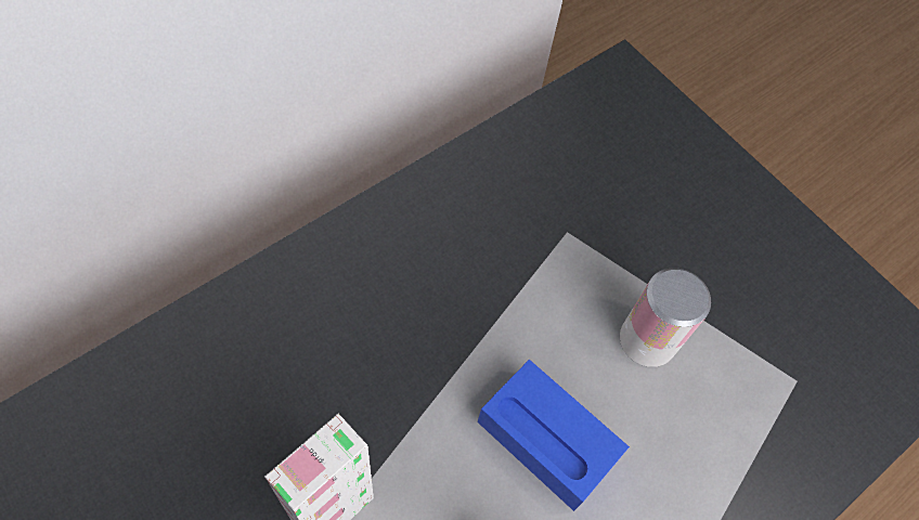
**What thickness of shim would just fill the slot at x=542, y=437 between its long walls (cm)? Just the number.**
2.5

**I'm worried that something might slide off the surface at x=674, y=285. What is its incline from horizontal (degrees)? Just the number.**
0

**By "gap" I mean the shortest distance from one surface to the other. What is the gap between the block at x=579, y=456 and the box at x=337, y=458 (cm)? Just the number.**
13.4

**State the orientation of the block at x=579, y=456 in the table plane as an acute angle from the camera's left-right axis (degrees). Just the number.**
43

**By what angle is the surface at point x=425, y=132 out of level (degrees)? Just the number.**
90

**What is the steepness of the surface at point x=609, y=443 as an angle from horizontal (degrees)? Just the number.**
0

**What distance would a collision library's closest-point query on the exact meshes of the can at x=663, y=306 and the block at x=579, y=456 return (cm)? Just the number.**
9.8

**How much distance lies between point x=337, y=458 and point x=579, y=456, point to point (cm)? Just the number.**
28.0

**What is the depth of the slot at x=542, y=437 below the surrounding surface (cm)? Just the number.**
1.0

